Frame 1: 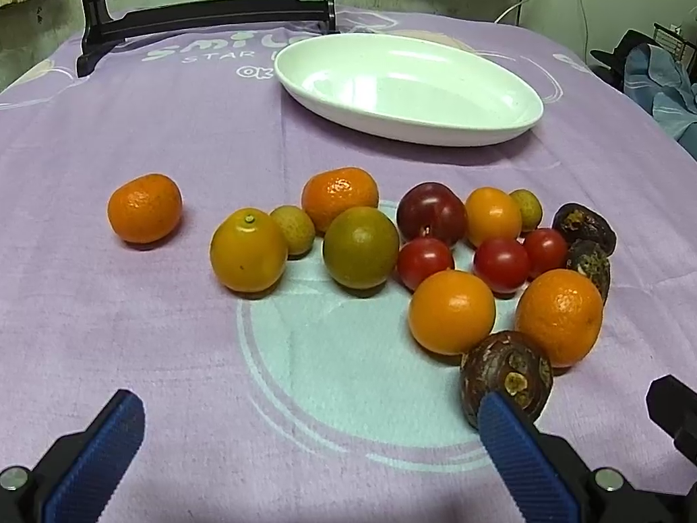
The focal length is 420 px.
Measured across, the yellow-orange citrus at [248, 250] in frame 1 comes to 3.6 centimetres.
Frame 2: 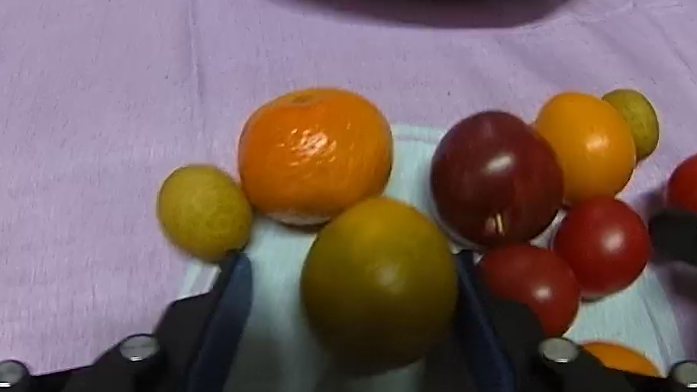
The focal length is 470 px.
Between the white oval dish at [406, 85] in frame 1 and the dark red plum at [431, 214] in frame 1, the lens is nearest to the dark red plum.
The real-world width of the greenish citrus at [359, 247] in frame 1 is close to 3.5 centimetres.
